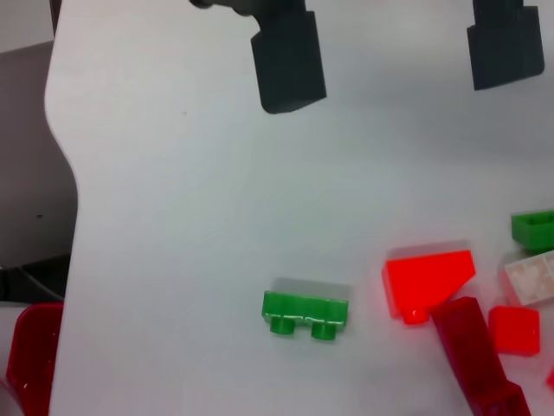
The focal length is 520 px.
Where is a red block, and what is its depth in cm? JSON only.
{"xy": [514, 325], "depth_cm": 19.5}
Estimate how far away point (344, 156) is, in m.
0.230
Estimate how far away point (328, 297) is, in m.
0.208
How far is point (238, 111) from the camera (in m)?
0.241
